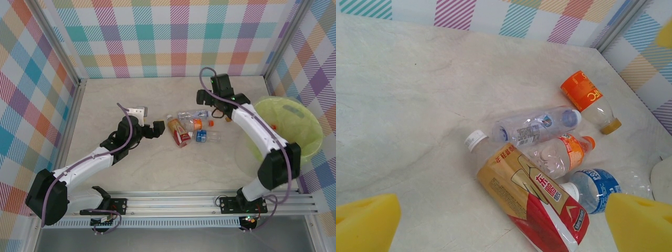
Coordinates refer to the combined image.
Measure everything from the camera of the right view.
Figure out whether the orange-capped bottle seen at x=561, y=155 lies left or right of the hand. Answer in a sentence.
The orange-capped bottle seen at x=561, y=155 is positioned to the gripper's right.

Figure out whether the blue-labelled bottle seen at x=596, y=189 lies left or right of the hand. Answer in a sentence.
The blue-labelled bottle seen at x=596, y=189 is positioned to the gripper's right.

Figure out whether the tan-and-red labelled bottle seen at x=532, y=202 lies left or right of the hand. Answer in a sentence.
The tan-and-red labelled bottle seen at x=532, y=202 is positioned to the gripper's right.

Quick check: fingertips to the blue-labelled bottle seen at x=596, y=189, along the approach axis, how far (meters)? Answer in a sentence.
The remaining forward travel before the fingers are even with the blue-labelled bottle seen at x=596, y=189 is 0.146 m.

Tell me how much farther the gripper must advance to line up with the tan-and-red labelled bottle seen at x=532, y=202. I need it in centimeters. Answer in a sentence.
The fingertips would draw even with the tan-and-red labelled bottle seen at x=532, y=202 after a forward move of 10.2 cm.

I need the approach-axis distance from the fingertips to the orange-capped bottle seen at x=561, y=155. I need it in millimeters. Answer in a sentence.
Ignoring sideways offset, the orange-capped bottle seen at x=561, y=155 is ahead of the fingertips along the gripper's axis by 183 mm.

